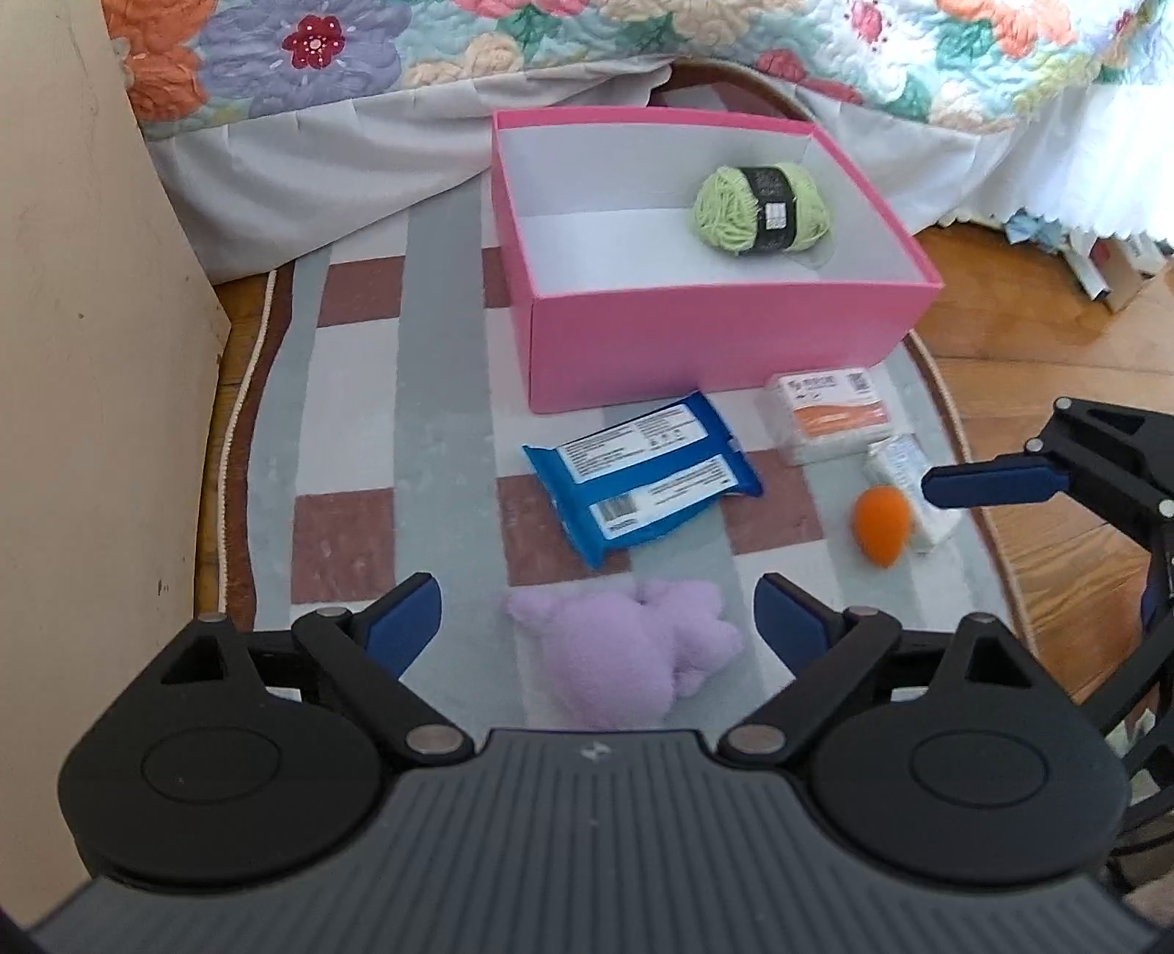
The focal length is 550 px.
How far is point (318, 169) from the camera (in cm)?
34.8
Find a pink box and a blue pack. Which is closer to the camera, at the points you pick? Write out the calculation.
Pink box: at (625, 306), depth ≈ 27.1 cm
Blue pack: at (629, 481), depth ≈ 31.4 cm
Compare the depths: 27.1 < 31.4
Closer to the camera: pink box
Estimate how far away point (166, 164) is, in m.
0.268
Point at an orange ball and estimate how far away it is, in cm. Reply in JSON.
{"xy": [882, 518], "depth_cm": 31.4}
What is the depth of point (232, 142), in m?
0.290
